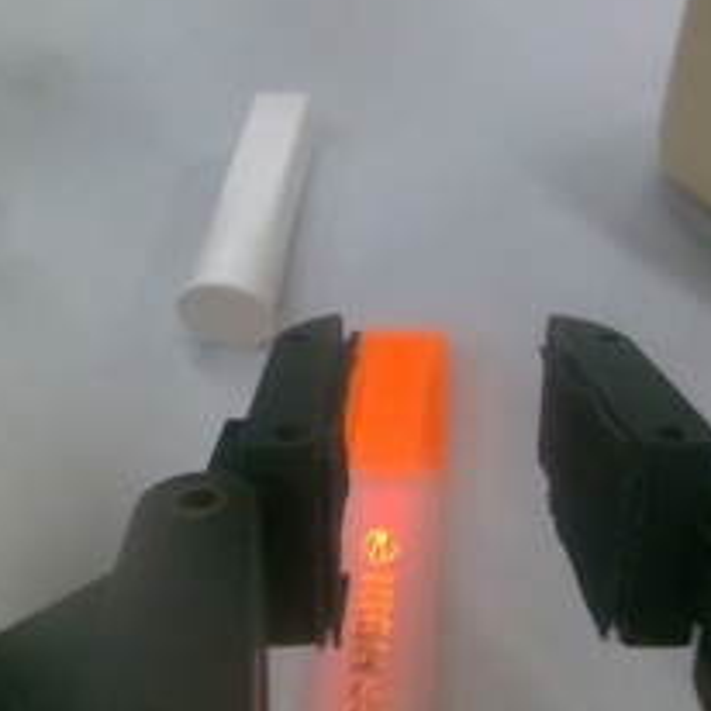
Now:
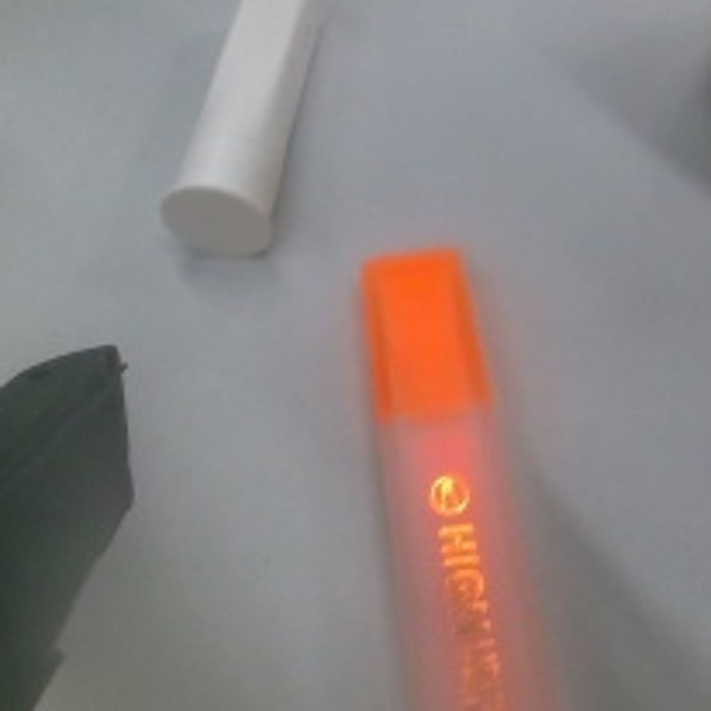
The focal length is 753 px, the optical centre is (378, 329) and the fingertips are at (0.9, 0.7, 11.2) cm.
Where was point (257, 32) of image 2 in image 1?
[260, 152]
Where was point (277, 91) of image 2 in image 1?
[280, 200]
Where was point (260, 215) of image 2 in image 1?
[266, 307]
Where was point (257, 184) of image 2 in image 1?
[263, 280]
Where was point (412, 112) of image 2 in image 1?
[399, 215]
